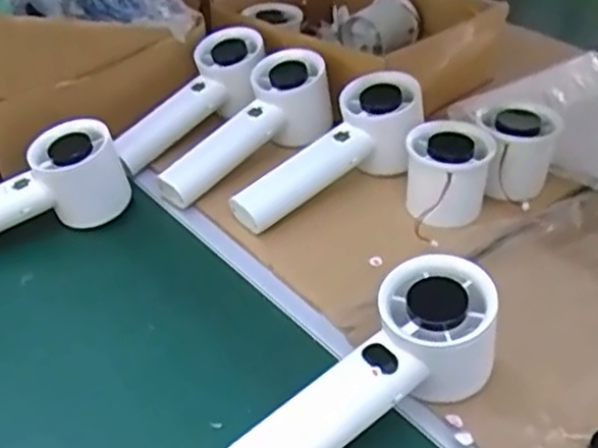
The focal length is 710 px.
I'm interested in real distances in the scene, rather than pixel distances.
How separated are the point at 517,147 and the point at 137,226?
10.60 inches

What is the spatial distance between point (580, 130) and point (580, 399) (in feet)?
0.85

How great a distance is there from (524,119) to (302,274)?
18.8 centimetres

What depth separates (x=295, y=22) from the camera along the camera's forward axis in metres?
0.66

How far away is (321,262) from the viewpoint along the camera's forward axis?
461 mm

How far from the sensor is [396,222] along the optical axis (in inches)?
18.82

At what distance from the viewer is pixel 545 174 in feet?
1.67

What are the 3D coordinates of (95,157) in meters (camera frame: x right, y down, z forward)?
(-0.138, -0.045, 0.478)

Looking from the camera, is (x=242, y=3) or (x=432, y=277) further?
(x=242, y=3)

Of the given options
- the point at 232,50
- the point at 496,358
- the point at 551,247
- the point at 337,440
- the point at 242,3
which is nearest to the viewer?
the point at 337,440

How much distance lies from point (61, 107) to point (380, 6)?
0.982 feet

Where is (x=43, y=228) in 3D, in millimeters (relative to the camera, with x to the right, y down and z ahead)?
(-177, 3, 488)

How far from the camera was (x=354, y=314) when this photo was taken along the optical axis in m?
0.43

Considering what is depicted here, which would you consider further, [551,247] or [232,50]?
[232,50]

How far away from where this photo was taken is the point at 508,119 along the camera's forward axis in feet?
1.63

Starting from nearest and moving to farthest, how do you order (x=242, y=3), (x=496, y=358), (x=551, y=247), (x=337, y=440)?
(x=337, y=440)
(x=496, y=358)
(x=551, y=247)
(x=242, y=3)

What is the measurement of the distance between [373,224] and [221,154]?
4.98 inches

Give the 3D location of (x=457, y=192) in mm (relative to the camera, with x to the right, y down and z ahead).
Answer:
(102, -20, 464)

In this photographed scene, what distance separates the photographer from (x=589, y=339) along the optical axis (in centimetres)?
40.3

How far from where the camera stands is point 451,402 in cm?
37.6

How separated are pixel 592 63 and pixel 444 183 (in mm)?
299

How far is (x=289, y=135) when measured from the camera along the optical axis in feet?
1.77

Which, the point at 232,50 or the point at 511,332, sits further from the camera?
the point at 232,50
